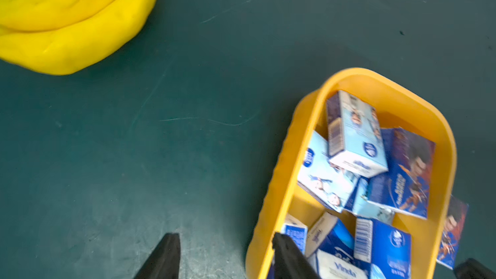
How far must I translate sideways so my jaws align with the shallow yellow-orange plastic storage box located at (404,110)?
(A) 18.7cm right (B) 18.7cm left
A
Compute the depth of the shallow yellow-orange plastic storage box located at (404,110) in camera coordinates.
(A) 11.0cm (B) 23.6cm
B
